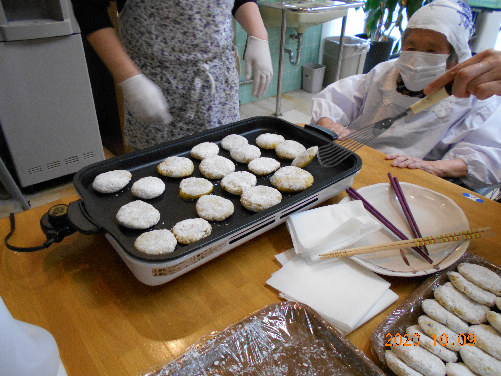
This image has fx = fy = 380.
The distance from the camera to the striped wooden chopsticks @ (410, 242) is 590 mm.
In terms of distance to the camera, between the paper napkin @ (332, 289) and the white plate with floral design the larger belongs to the white plate with floral design.
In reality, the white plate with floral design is 202 mm wide.
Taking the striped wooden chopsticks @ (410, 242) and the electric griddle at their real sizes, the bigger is the electric griddle.
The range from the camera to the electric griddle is 648 mm.
